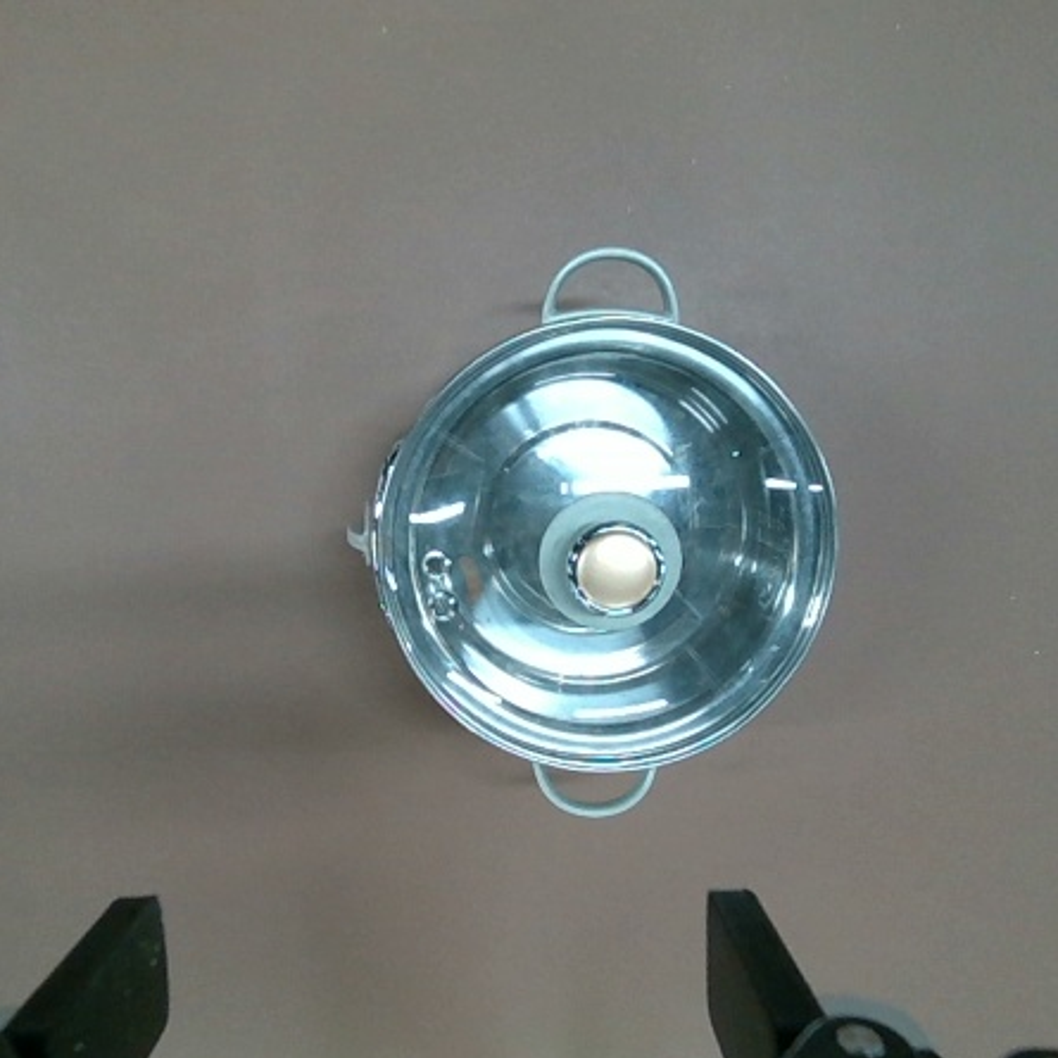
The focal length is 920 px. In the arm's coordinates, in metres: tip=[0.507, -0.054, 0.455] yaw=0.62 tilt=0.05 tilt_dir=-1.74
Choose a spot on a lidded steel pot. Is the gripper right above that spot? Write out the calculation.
Lidded steel pot: at (607, 567)
Going straight down, the gripper lands at: (496, 574)
Offset right in the image ≈ 0.055 m
Offset up in the image ≈ 0.021 m
Image right, in the arm's axes = (cos(yaw), sin(yaw)) = (cos(0.62), sin(0.62)) = (0.814, 0.581)
Image up, in the arm's axes = (-sin(yaw), cos(yaw)) = (-0.581, 0.814)
Move = offset right × image right + offset up × image up = 0.055 × (0.814, 0.581) + 0.021 × (-0.581, 0.814) = (0.033, 0.049) m
Target = tip + move = (0.507, -0.054) + (0.033, 0.049) = (0.540, -0.005) m
Length of the move = √(0.033² + 0.049²) = 0.059 m
Lined up (within 0.02 m)? 0.059 ≥ 0.02, so no
